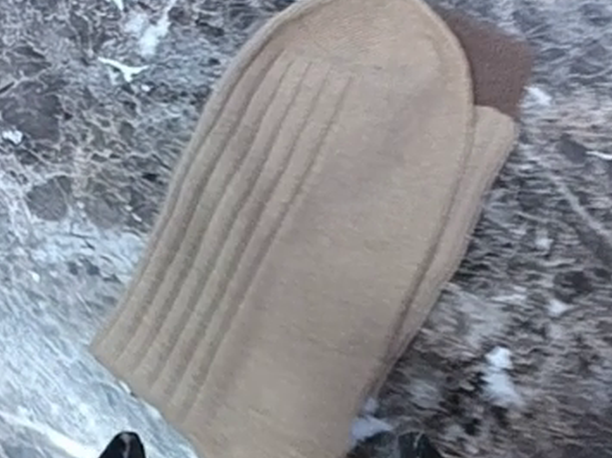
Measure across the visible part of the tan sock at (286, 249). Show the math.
True span ≈ 8.6 cm
Opposite edges: (170, 194), (424, 316)
Span in the image = √((424 - 170)² + (316 - 194)²) = 282 px
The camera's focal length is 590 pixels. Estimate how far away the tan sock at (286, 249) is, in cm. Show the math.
Depth = focal length · true span / span in the image = 590 · 8.6 / 282 = 18.0 cm
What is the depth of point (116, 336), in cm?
18.0
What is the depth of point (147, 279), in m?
0.180
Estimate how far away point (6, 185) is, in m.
0.191
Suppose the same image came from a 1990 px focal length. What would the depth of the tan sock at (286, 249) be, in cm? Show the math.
Depth = focal length · true span / span in the image = 1990 · 8.6 / 282 = 60.7 cm
